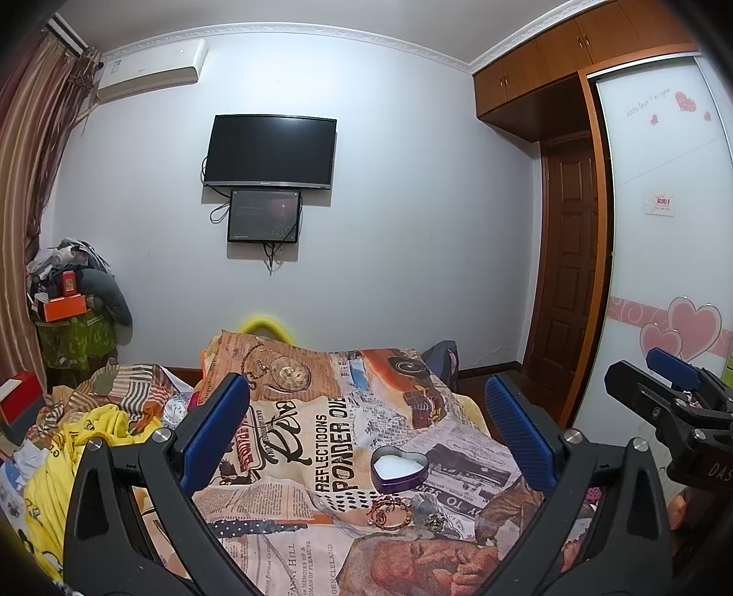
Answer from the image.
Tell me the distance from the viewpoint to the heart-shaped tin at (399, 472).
Approx. 40.5 cm
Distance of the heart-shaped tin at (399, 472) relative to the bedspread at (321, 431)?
Approx. 19.6 cm
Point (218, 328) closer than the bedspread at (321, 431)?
No
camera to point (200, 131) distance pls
Approx. 127.1 cm
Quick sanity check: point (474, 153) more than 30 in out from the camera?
Yes
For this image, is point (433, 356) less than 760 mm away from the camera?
No
